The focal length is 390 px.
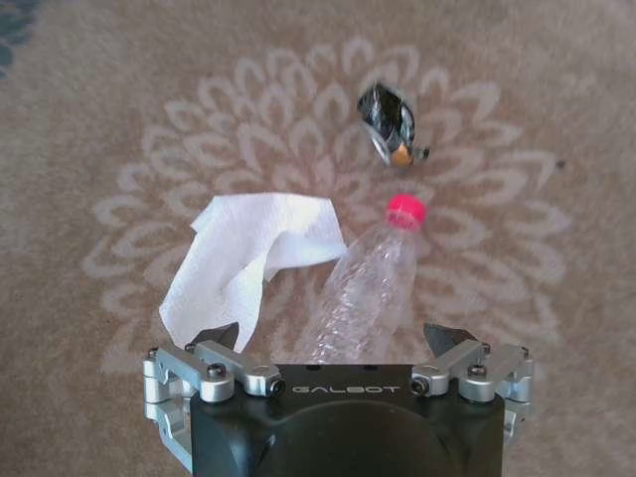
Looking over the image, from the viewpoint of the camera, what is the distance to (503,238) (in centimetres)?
33.9

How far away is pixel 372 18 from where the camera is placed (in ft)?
1.48

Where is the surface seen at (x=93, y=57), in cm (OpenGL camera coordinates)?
(-27.1, 22.7, -47.5)

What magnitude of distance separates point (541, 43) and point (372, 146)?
0.22m

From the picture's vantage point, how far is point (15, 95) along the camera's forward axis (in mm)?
464

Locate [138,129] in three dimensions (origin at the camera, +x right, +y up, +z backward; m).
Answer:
(-0.192, 0.123, -0.425)

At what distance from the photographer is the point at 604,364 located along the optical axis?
0.29 m

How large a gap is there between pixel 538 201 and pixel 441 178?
8.7cm

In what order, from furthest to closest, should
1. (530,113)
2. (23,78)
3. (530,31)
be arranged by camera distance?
(23,78) > (530,31) > (530,113)

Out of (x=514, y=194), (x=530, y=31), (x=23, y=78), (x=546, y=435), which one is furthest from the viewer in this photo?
(x=23, y=78)

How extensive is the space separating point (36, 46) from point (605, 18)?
67.4 cm

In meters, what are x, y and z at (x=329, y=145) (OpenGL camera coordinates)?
(0.016, 0.096, -0.393)

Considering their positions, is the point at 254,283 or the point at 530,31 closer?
the point at 254,283

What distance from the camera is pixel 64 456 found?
0.31 m

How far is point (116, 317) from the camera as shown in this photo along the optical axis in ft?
1.14

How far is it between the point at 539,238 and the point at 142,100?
434 mm

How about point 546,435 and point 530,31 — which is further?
point 530,31

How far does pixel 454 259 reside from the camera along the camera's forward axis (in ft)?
1.10

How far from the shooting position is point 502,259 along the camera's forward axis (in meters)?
0.33

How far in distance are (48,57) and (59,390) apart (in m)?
0.41

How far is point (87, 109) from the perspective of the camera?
44.4 centimetres

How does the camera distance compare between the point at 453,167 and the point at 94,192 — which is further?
the point at 94,192

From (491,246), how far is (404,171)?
4.13 inches
